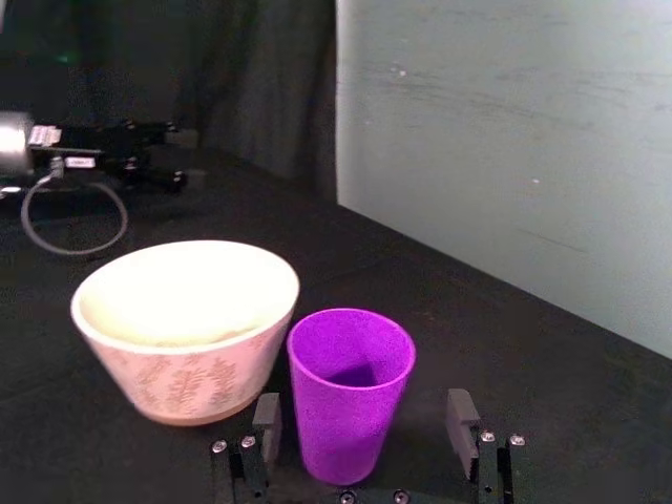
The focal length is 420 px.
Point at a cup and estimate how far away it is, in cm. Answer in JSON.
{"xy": [352, 389], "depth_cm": 18.0}
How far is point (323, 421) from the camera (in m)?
0.196
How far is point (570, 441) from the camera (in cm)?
26.5
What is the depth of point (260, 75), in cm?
89.6
